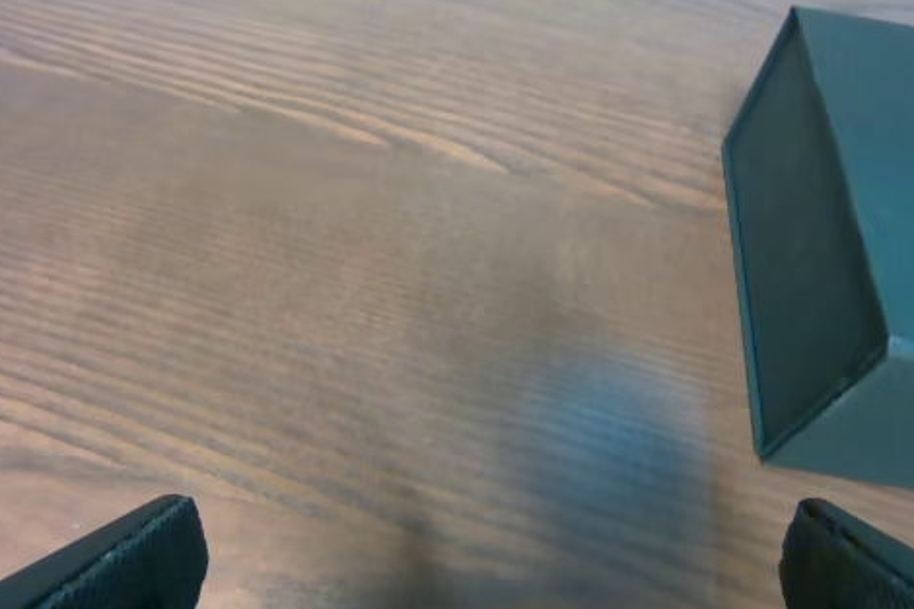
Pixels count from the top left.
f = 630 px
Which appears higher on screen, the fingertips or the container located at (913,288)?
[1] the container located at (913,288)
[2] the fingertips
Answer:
[1] the container located at (913,288)
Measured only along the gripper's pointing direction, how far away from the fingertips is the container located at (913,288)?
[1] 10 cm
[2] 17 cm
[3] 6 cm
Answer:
[1] 10 cm
